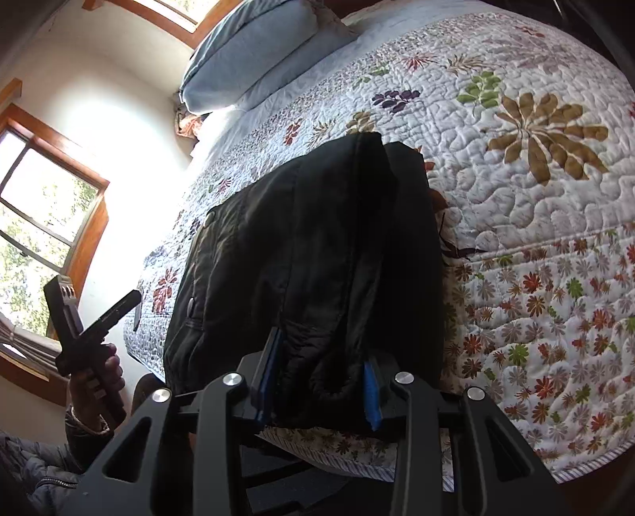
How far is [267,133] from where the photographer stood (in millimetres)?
641

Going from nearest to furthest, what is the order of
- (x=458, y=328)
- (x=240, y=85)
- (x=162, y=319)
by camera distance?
1. (x=458, y=328)
2. (x=162, y=319)
3. (x=240, y=85)

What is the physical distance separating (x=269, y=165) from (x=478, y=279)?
0.48 m

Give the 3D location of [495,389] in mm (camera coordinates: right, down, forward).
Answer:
(112, 74, 109)

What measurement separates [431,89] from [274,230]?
0.994 feet

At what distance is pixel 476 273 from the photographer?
148mm

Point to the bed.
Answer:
(536, 222)

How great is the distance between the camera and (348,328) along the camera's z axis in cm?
11.3

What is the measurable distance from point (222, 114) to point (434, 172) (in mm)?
1347

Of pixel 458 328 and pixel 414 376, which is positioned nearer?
pixel 414 376

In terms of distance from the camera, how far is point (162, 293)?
0.60m

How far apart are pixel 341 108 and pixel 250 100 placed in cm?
75.5

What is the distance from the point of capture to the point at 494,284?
135 millimetres

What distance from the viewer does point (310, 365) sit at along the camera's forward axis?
0.361ft

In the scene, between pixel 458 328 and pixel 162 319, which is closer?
pixel 458 328

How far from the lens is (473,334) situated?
0.441 feet

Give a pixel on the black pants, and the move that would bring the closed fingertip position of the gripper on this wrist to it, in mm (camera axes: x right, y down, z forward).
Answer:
(318, 254), offset (-1, -45, -2)

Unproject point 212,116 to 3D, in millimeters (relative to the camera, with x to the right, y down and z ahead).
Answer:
(-636, -941, 1172)

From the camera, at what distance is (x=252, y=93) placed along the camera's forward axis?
0.83m
